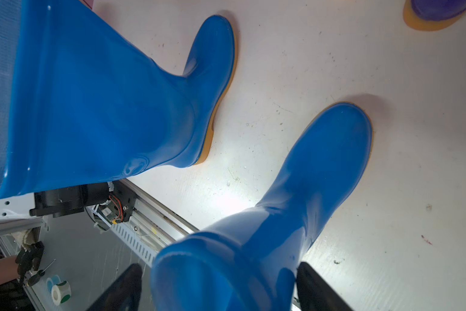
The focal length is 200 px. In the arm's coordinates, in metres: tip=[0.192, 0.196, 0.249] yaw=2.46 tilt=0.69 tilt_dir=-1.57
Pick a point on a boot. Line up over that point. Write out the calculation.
Boot: at (92, 116)
Spot straight below the gripper: (294, 202)
Error right in the image ≈ -0.140 m
Error up in the image ≈ 0.089 m
Image right, in the arm's axes = (cos(yaw), sin(yaw)) = (cos(2.46), sin(2.46)) = (-0.777, 0.630)
Image up, in the arm's axes = (-sin(yaw), cos(yaw)) = (-0.630, -0.777)
Move = error right × image right + error up × image up = -0.140 × (-0.777, 0.630) + 0.089 × (-0.630, -0.777) = (0.053, -0.157) m
New position = tip + move = (0.192, 0.196) + (0.053, -0.157) = (0.245, 0.039) m
Length of the move = √(0.053² + (-0.157)²) = 0.166 m
Lined up already (within 0.02 m)? 0.166 ≥ 0.02, so no
